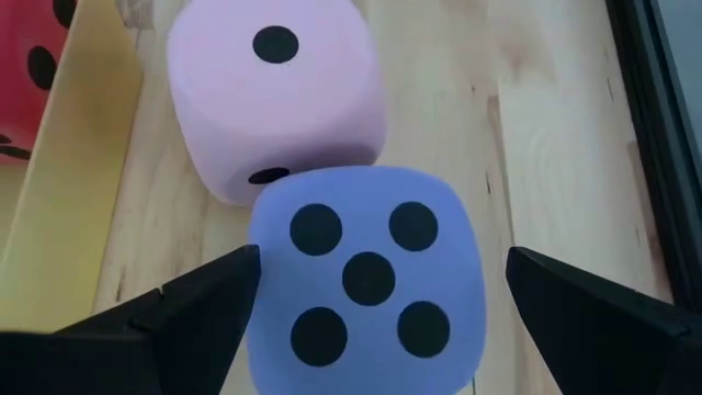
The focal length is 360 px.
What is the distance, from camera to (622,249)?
21.4cm

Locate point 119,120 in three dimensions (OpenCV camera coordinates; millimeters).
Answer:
(-121, -40, 183)

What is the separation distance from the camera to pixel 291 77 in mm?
131

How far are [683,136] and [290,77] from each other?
24.8cm

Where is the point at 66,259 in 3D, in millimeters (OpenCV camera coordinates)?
(-119, 26, 148)

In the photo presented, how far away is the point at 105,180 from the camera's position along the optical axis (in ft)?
0.574

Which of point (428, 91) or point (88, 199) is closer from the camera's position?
point (88, 199)

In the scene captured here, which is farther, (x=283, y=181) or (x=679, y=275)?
(x=679, y=275)

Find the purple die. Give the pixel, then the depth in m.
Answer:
(364, 278), 0.113 m

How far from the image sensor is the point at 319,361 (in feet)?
0.344

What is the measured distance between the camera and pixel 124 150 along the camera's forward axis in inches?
7.58

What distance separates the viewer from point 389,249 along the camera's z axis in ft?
0.383

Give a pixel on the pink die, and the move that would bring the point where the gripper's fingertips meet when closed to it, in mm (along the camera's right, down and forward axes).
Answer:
(274, 93), offset (-39, -56, 19)

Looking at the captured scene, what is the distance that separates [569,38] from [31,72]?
0.311m

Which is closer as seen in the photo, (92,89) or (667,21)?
(92,89)

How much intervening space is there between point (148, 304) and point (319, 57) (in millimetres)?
103

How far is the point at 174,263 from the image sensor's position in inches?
7.30

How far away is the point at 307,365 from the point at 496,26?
25.0cm

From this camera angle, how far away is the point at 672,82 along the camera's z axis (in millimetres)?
231
